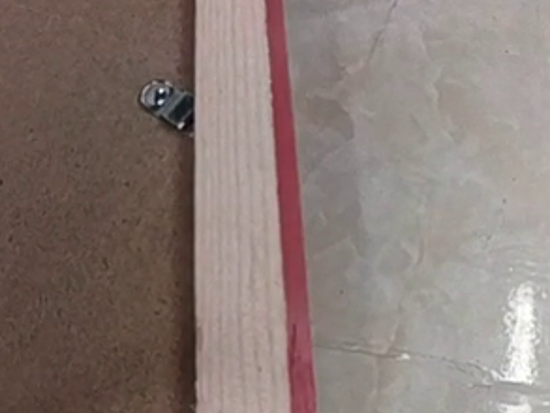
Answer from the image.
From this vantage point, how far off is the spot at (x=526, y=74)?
Close to 269 mm.
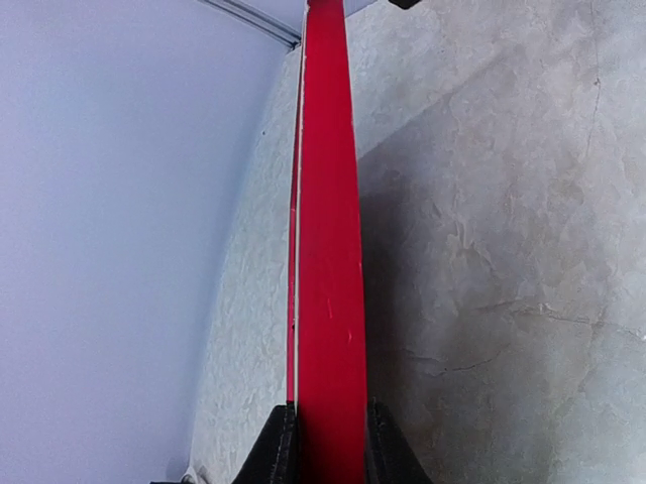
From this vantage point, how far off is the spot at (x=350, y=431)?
Close to 89 mm.
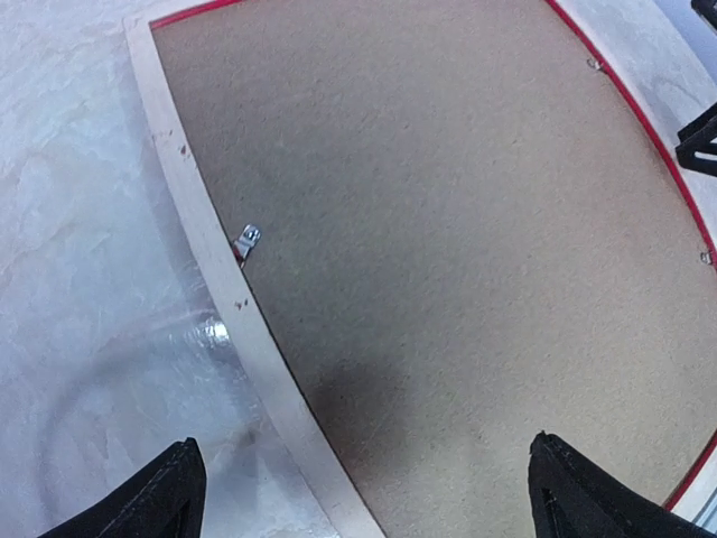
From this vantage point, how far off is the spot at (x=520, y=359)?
Close to 173 mm.
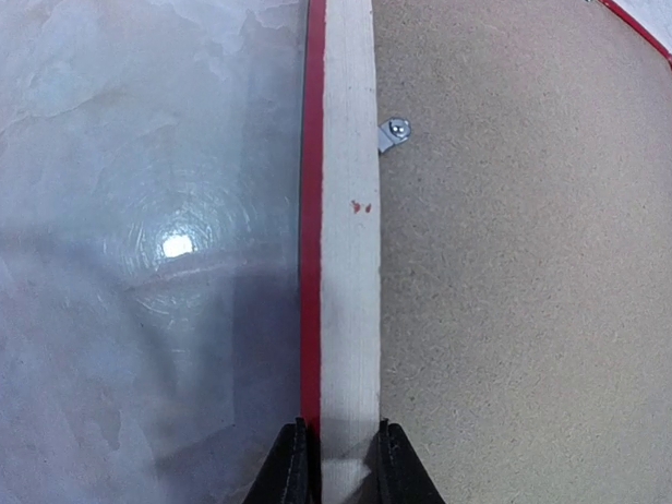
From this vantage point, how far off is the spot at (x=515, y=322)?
Close to 129 mm.
